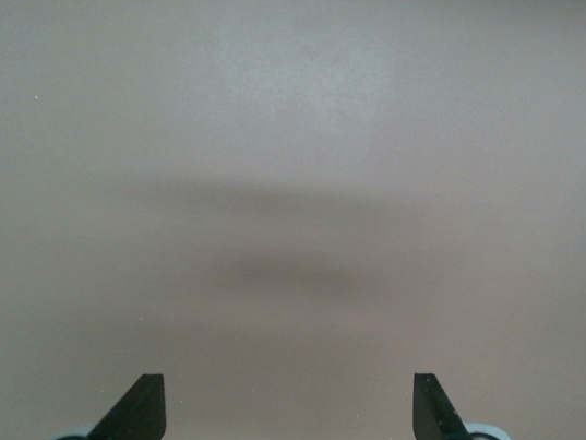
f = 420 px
farther of the spot at pixel [417, 429] and the spot at pixel [12, 313] = The spot at pixel [12, 313]
distance between the spot at pixel [270, 435] and the spot at pixel [497, 360] = 323 millimetres
viewer distance to the spot at pixel [270, 435] = 578 millimetres
the spot at pixel [111, 142] distance to camera = 492 millimetres
viewer distance to the spot at pixel [497, 360] = 546 millimetres
Euclidean distance the spot at pixel [111, 142] to the spot at pixel [143, 349] = 264 millimetres
